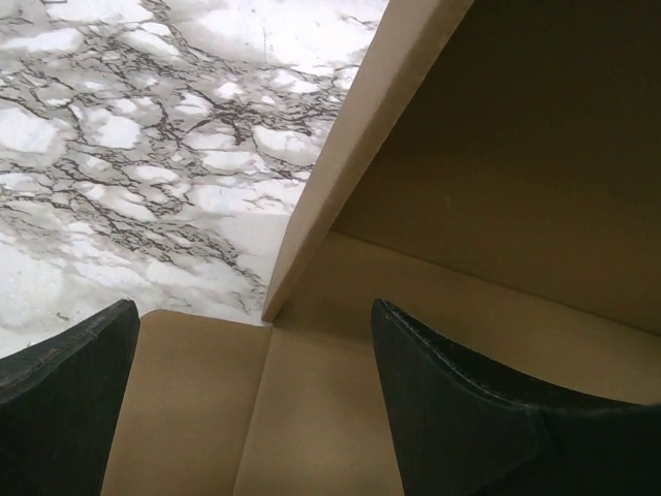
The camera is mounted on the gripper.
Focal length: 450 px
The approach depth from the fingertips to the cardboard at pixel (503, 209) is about fifty-one millimetres.
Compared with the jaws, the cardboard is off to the right.
